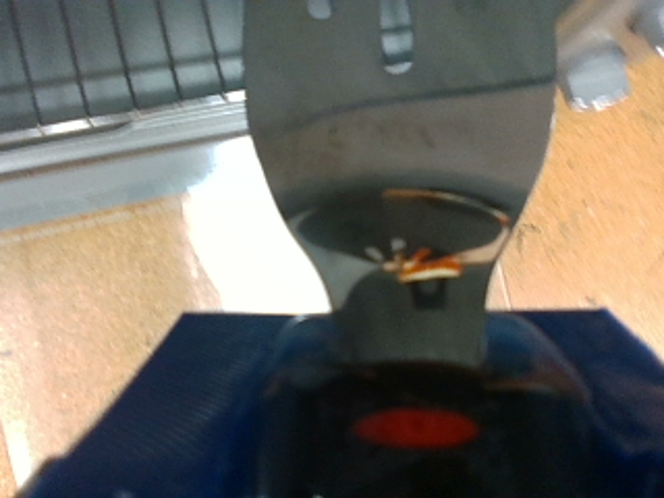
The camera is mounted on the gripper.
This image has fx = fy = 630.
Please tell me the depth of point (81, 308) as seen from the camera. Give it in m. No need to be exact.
About 0.37 m.
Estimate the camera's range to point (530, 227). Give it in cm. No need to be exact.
It's about 45 cm away.
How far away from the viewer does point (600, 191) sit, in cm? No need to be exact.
The depth is 47 cm.
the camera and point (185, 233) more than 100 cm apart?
no
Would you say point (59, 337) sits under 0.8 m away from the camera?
yes
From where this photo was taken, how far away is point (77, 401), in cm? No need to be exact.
37 cm or so.
